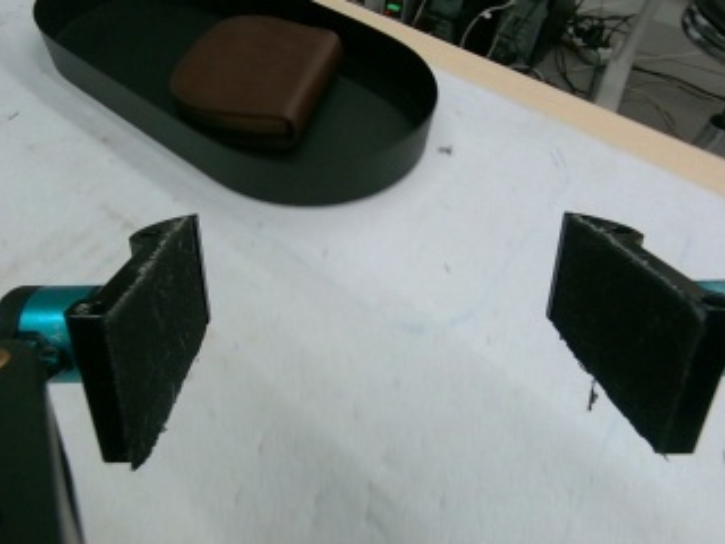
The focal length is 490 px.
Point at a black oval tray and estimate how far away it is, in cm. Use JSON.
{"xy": [359, 171], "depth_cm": 25.1}
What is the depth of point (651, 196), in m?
0.28
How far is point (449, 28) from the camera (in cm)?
149.2
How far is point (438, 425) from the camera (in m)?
0.19
